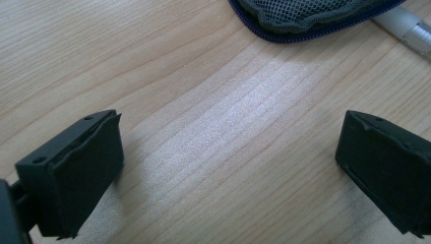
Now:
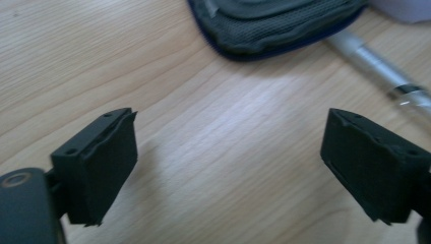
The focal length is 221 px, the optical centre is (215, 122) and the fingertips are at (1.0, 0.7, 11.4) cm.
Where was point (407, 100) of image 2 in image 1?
out of view
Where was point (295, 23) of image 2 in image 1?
out of view
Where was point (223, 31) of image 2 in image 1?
[264, 8]
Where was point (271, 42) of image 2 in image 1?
[321, 19]
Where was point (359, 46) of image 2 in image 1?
[416, 23]
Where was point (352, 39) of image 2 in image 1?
[406, 16]
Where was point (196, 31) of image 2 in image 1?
[232, 10]
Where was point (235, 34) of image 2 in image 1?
[279, 11]
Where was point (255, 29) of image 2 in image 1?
[303, 5]
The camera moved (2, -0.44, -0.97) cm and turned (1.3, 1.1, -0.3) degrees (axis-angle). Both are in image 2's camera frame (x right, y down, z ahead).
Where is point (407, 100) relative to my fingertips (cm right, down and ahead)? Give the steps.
Match in image 1: out of view, so can't triangulate
Estimated depth ≈ 12.1 cm
Right of the camera = (x - centre x) × depth / focal length = (407 - 215) × 12.1 / 221 = 10.5 cm
Down from the camera = (y - centre y) × depth / focal length = (100 - 122) × 12.1 / 221 = -1.2 cm
Offset = (right, down, depth) - fingertips = (10.5, -1.2, 12.1) - (1.0, 0.7, 11.4) = (9.5, -1.9, 0.7) cm
Is that point where the fingertips would close? no
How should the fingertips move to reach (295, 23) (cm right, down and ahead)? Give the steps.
Match in image 1: out of view, so can't triangulate
Estimated depth ≈ 12.2 cm
Right of the camera = (x - centre x) × depth / focal length = (295 - 215) × 12.2 / 221 = 4.4 cm
Down from the camera = (y - centre y) × depth / focal length = (23 - 122) × 12.2 / 221 = -5.5 cm
Offset = (right, down, depth) - fingertips = (4.4, -5.5, 12.2) - (1.0, 0.7, 11.4) = (3.4, -6.2, 0.8) cm
Is that point where the fingertips would close? no
